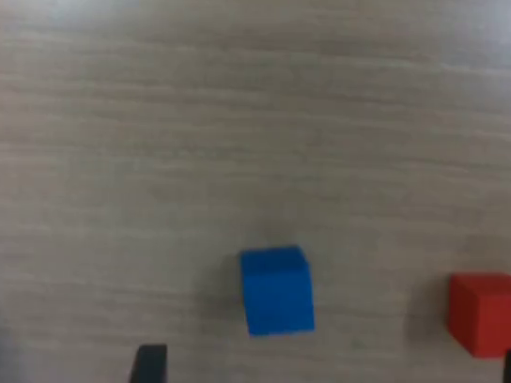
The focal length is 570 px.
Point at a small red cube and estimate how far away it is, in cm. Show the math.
Position in the image: (482, 298)
Endpoints: (481, 273), (481, 357)
Size in pixels = 357 - 273 = 84 px
Real size ≈ 3.5 cm
Depth = focal length × real size / size in pixels = 570 × 3.5 / 84 = 23.8 cm
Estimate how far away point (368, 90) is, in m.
0.235
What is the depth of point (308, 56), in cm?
23.2
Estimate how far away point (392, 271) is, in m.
0.246
